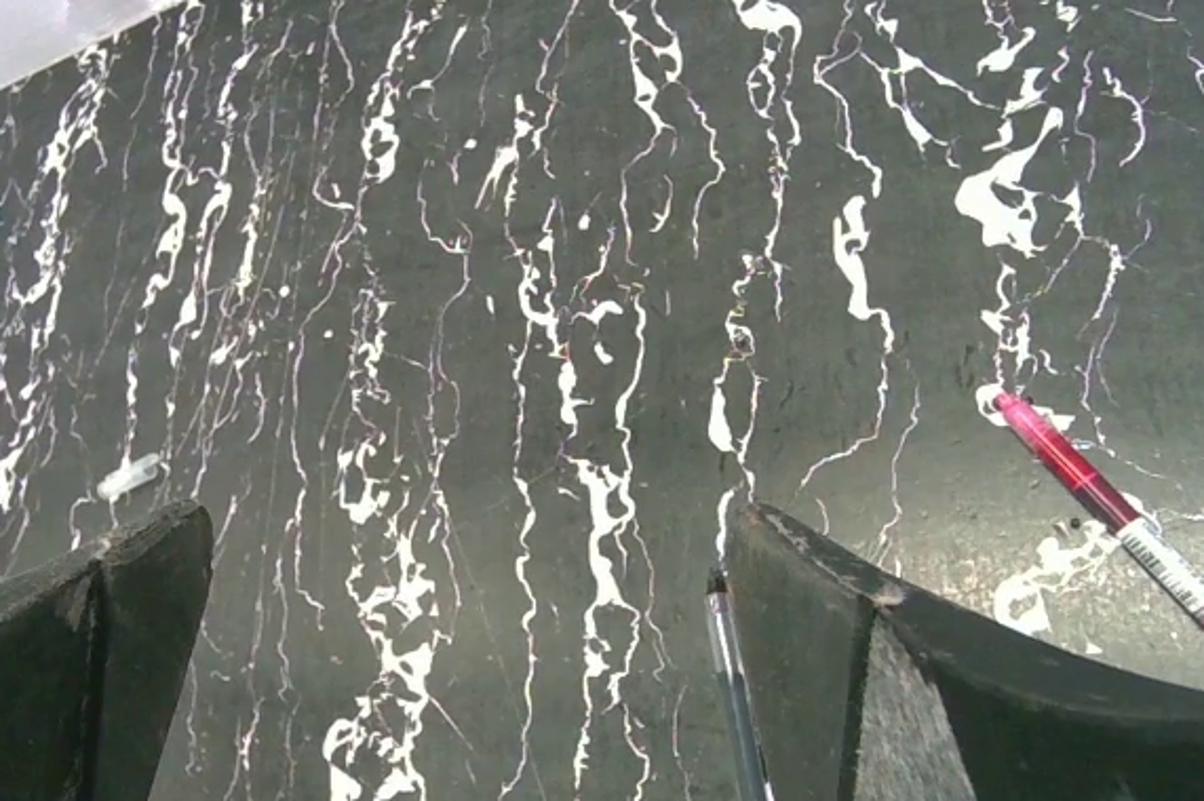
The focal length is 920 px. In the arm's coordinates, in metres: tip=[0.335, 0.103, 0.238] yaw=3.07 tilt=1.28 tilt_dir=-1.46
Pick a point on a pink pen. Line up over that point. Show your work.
Pink pen: at (1196, 595)
Spot straight below the gripper: (811, 644)
Error right in the image ≈ 0.118 m
Error up in the image ≈ 0.005 m
Image right, in the arm's axes = (cos(yaw), sin(yaw)) = (cos(3.07), sin(3.07)) = (-0.997, 0.072)
Image up, in the arm's axes = (-sin(yaw), cos(yaw)) = (-0.072, -0.997)
Move = error right * image right + error up * image up = 0.118 * (-0.997, 0.072) + 0.005 * (-0.072, -0.997) = (-0.118, 0.004) m
Target = tip + move = (0.335, 0.103) + (-0.118, 0.004) = (0.217, 0.107) m
Length of the move = sqrt((-0.118)^2 + 0.004^2) = 0.118 m
Already lined up (within 0.02 m)? 0.118 >= 0.02, so no
